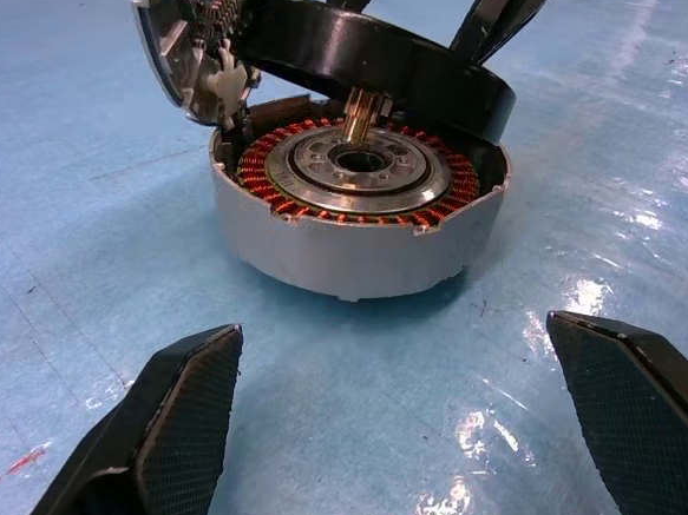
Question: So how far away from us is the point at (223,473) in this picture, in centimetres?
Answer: Seen from the camera, the point at (223,473) lies at a depth of 9.9 centimetres.

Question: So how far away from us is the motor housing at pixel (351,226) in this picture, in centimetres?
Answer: Seen from the camera, the motor housing at pixel (351,226) lies at a depth of 11.2 centimetres.

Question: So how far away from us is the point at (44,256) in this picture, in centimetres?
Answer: Seen from the camera, the point at (44,256) lies at a depth of 14.6 centimetres.

